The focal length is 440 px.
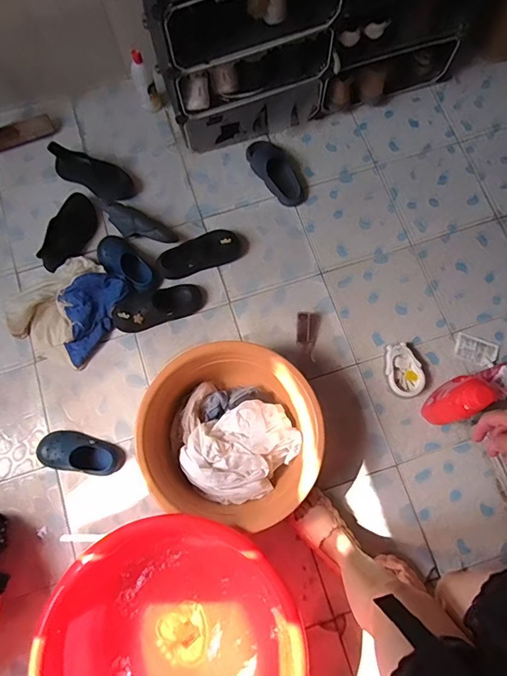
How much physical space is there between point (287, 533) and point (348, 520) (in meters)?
0.168

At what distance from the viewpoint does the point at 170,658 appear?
110.0 cm

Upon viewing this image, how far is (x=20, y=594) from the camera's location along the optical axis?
1142mm

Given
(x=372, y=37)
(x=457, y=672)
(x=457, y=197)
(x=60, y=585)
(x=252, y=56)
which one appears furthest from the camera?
(x=457, y=197)

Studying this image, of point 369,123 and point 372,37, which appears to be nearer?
point 372,37

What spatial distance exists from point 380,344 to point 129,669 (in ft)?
3.539

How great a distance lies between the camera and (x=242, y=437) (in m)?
1.140

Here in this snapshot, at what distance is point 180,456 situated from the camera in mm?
1136

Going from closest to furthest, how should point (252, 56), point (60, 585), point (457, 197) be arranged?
point (60, 585), point (252, 56), point (457, 197)

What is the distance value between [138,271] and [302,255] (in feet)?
1.696

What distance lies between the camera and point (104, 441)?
1223mm

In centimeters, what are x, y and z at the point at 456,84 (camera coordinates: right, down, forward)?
(70.9, -88.4, 151.9)

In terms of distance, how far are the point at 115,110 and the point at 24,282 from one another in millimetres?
671

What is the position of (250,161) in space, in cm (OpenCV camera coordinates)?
(-1.1, -59.0, 145.0)

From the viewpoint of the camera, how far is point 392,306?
135.4cm

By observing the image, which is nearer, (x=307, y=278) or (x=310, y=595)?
(x=310, y=595)

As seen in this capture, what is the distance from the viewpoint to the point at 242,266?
1381 mm

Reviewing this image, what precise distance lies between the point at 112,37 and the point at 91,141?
32.3 centimetres

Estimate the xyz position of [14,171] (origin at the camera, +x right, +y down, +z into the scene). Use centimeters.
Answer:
(-79.5, -55.5, 144.8)

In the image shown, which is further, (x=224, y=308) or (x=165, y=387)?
(x=224, y=308)

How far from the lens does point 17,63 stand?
4.778 ft

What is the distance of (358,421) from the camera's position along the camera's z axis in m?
1.276

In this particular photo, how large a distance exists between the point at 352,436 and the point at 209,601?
0.580 metres
